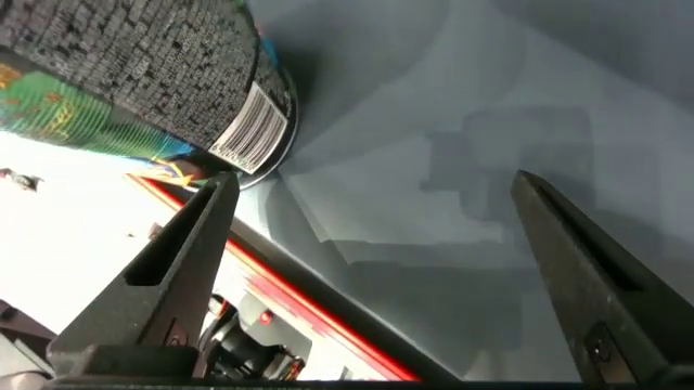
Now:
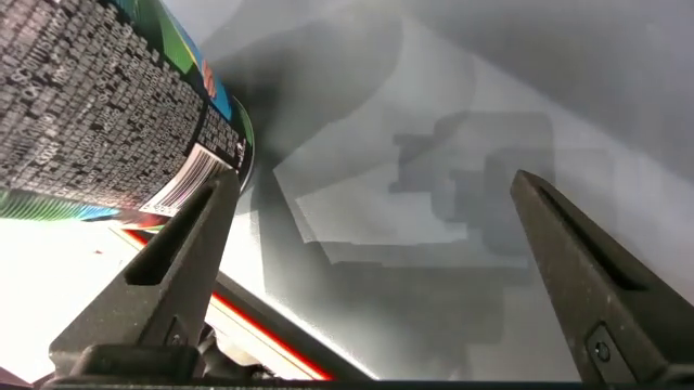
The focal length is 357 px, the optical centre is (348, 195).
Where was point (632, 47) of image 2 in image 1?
out of view
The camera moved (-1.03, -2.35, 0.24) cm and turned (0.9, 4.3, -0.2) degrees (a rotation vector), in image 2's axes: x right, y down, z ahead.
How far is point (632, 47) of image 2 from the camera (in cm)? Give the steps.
Match in image 1: out of view, so can't triangulate
Estimated depth ≈ 16.0 cm
